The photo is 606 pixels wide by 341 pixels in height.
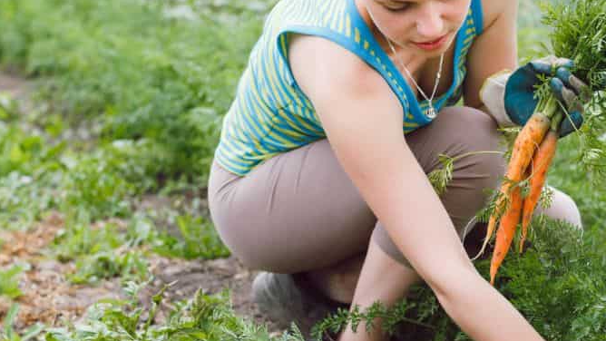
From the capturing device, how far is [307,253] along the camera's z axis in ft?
8.26

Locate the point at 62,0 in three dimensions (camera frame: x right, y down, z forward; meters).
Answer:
(-1.64, -1.16, 6.81)

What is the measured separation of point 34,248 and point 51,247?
6 cm

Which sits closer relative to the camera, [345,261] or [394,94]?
[394,94]

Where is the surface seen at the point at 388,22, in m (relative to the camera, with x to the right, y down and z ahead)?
(0.17, -0.29, 1.93)

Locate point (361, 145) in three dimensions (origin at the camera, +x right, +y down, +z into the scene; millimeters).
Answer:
(120, -51, 2010)

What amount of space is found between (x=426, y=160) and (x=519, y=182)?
37cm

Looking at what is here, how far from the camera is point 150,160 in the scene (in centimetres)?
409

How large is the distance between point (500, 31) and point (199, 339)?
3.37ft

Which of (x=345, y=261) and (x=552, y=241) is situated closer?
(x=552, y=241)

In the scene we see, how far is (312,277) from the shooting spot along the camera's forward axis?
107 inches

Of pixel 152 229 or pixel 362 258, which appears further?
pixel 152 229

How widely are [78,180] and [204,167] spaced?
0.53 meters

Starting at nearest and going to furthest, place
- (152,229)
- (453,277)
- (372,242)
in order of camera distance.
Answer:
1. (453,277)
2. (372,242)
3. (152,229)

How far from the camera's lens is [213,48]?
4.14m

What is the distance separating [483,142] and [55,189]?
224 centimetres

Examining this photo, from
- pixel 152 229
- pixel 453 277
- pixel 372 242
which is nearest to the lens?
pixel 453 277

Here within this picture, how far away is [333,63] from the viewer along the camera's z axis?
81.2 inches

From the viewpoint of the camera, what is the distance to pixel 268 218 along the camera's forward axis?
251 centimetres

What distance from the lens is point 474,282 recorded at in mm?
1917

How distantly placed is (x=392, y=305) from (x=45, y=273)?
4.69ft

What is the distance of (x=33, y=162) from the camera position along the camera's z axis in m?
4.30

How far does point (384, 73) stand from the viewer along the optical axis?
2.10 meters
